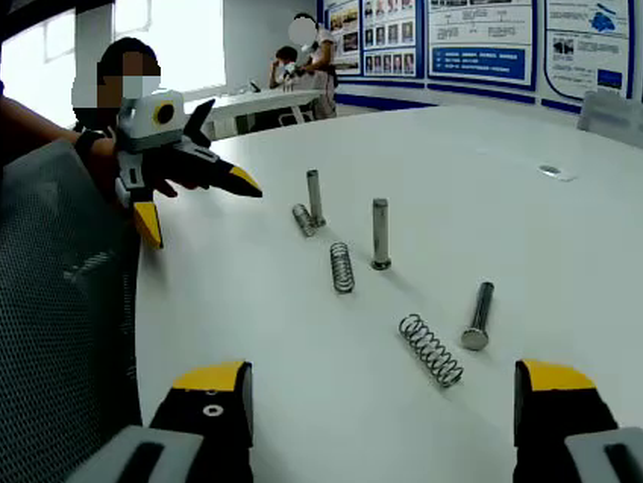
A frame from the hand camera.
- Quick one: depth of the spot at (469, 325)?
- Around 0.191 m
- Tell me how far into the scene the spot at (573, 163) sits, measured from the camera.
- Around 0.456 m
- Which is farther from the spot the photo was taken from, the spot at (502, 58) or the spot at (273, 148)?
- The spot at (502, 58)
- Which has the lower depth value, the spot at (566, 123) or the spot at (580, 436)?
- The spot at (580, 436)
